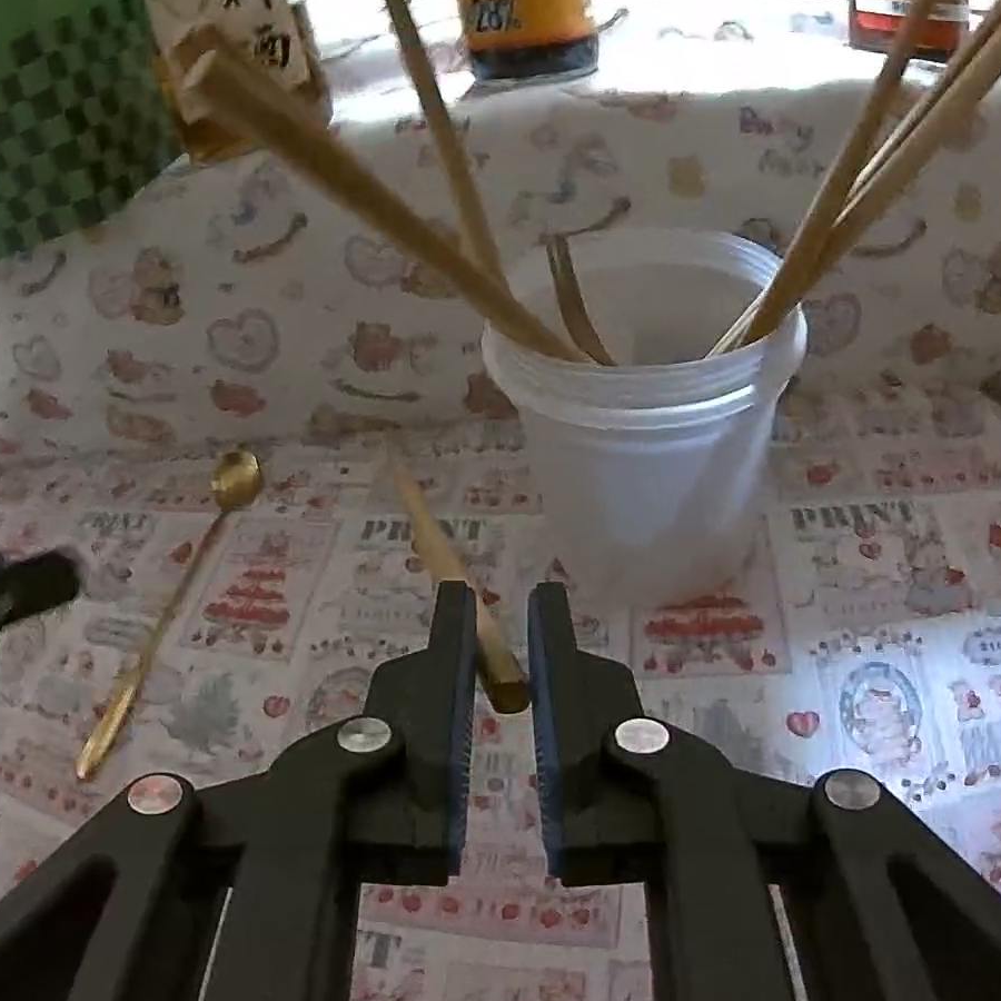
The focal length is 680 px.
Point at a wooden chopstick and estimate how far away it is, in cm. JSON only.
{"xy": [793, 275], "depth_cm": 16.1}
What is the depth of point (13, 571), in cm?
16.8
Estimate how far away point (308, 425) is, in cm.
33.3
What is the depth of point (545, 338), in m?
0.171
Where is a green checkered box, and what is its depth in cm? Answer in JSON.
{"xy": [15, 114], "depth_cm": 21.2}
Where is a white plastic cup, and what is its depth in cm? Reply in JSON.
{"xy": [645, 455], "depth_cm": 18.0}
